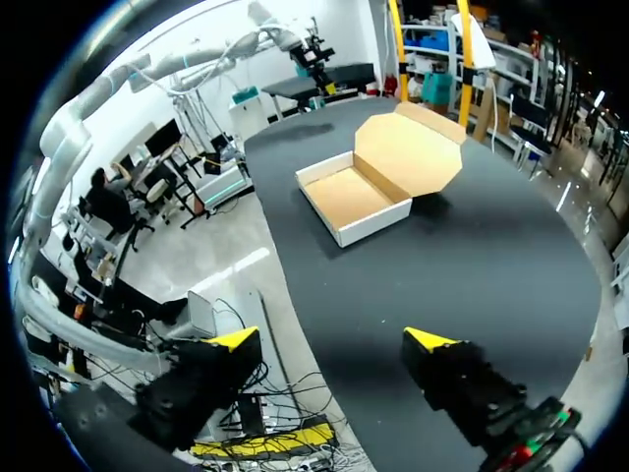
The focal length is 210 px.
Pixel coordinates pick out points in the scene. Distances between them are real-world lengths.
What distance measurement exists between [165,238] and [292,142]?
2000 millimetres

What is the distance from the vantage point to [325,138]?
572 mm

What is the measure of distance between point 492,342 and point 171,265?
2085 mm

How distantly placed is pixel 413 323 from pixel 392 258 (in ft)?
0.353

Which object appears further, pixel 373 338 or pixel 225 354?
pixel 373 338

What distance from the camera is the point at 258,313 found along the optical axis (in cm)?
100.2

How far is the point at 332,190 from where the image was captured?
0.420m

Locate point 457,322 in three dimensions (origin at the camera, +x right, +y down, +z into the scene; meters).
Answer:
(0.183, 0.099, 0.240)

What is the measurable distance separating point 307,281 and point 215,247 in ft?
4.663

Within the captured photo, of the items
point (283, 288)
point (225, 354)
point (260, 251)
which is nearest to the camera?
point (225, 354)

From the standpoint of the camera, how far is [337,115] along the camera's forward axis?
2.237ft

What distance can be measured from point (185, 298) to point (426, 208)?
1.071 meters

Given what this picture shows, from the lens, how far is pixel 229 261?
134.5 cm

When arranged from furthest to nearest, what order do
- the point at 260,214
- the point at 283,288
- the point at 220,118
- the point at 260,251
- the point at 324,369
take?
the point at 220,118
the point at 260,214
the point at 260,251
the point at 283,288
the point at 324,369

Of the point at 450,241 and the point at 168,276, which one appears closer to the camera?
the point at 450,241

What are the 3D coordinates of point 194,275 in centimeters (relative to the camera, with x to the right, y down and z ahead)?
(-103.7, 18.0, 133.6)

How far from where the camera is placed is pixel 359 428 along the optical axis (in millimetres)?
190

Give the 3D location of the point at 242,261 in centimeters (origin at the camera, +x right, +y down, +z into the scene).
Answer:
(-59.1, 6.0, 132.2)

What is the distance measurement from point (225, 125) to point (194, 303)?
8.999 ft

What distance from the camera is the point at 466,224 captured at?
0.323 metres

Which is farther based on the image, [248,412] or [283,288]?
[283,288]

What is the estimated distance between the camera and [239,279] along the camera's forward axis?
1.239 m

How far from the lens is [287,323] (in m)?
1.030
